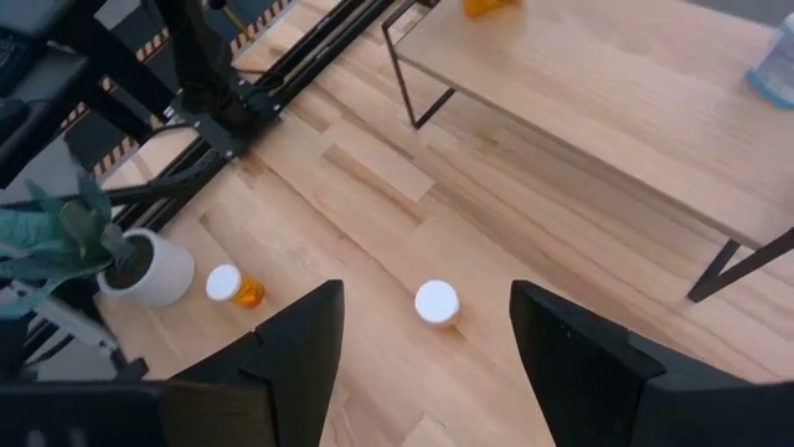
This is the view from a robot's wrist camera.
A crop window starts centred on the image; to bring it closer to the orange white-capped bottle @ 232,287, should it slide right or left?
left
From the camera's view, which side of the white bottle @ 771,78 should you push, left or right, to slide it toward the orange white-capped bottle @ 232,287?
right
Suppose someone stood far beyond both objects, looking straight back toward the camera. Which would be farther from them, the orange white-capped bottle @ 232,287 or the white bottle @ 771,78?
the white bottle
